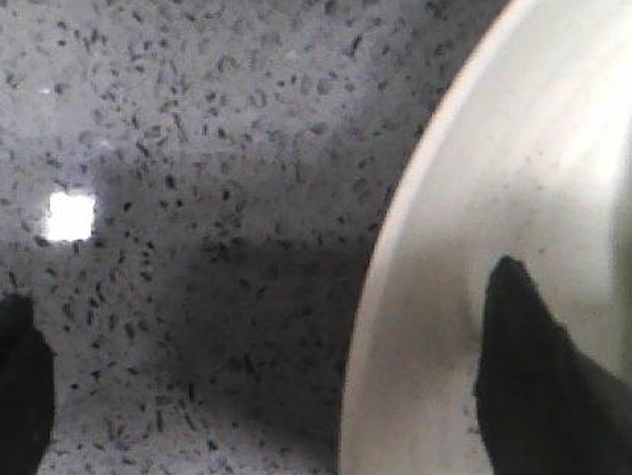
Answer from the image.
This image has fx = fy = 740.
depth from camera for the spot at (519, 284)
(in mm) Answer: Roughly 115 millimeters from the viewpoint.
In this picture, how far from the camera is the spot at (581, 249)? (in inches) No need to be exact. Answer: The spot at (581, 249) sits about 5 inches away.
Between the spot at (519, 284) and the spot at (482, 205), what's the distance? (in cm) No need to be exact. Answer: 2 centimeters
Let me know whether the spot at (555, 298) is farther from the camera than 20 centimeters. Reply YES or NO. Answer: NO
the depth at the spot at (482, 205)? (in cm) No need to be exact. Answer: 13 centimeters or so.
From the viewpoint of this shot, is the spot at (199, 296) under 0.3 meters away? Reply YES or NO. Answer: YES
